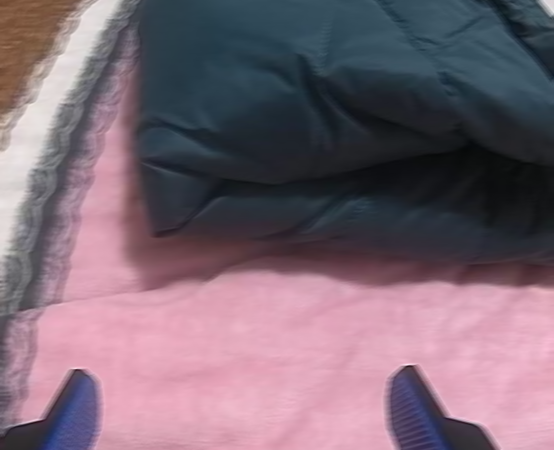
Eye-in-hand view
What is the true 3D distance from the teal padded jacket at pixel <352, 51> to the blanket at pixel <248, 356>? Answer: 14.2 centimeters
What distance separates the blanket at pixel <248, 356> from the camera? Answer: 22.5 centimeters
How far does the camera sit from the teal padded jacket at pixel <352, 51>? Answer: 19.0 centimeters
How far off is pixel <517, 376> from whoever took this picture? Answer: 23.7 centimeters
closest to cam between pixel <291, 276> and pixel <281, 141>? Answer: pixel <281, 141>
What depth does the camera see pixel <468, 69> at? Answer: 19.5 centimeters
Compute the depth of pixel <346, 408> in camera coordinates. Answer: 22.0 centimeters
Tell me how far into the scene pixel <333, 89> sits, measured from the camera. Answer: 18.6 centimeters
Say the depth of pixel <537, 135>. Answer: 20.0 centimeters
